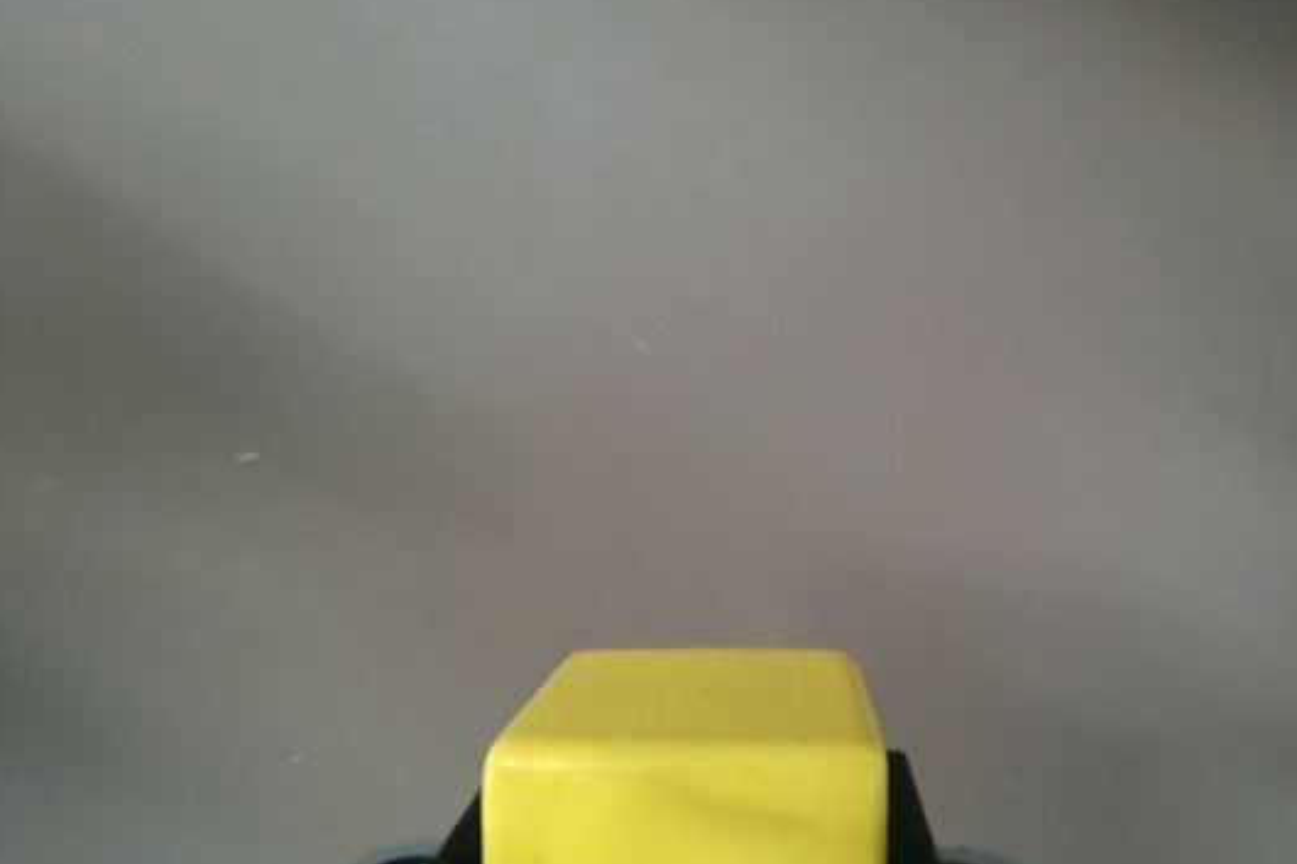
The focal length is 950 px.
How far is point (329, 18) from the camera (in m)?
0.401
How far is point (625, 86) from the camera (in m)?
0.393
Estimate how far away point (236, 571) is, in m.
0.442
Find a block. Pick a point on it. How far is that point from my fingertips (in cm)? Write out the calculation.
Where the fingertips would meet: pixel (712, 801), depth ≈ 16.4 cm
Block: pixel (683, 801), depth ≈ 11.8 cm
Forward = object depth - fingertip depth = 11.8 - 16.4 = -4.6 cm
Right of the fingertips ≈ 0.0 cm
Down from the fingertips ≈ -1.7 cm
Straight-line distance = sqrt(forward^2 + right^2 + down^2) = sqrt((-4.6)^2 + 0.0^2 + (-1.7)^2) = 4.9 cm
